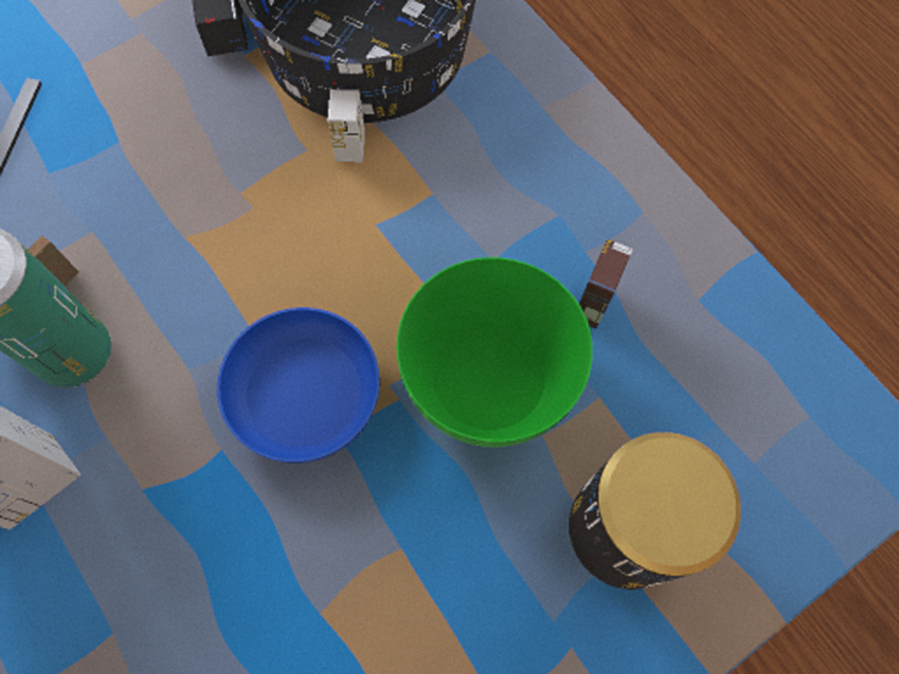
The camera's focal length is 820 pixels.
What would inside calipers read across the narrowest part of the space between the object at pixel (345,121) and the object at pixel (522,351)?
13.4cm
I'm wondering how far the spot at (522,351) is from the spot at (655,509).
17.0cm
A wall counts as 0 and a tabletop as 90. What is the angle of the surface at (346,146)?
0°
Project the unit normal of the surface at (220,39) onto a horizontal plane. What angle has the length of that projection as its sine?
90°
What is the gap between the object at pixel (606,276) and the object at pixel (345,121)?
19.2cm
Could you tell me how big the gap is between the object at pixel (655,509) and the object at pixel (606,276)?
10.1cm
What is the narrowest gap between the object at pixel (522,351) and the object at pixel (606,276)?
1.4cm
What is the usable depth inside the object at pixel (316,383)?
2.2cm
